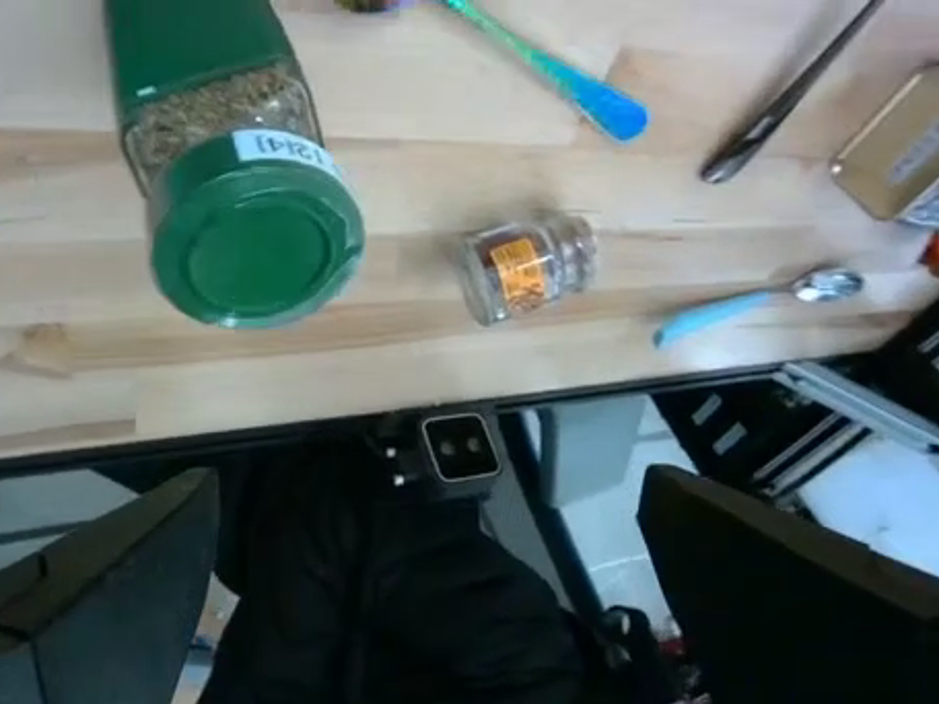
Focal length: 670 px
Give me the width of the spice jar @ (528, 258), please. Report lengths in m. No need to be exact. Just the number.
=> 0.04
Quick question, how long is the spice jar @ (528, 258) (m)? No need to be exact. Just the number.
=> 0.06
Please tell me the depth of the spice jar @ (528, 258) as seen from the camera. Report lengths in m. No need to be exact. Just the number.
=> 0.29
